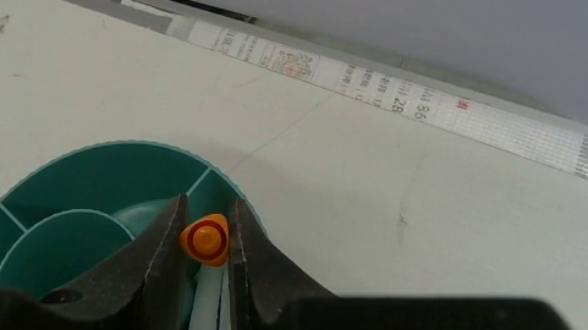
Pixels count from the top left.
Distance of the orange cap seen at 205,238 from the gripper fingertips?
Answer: Approximately 0.030 m.
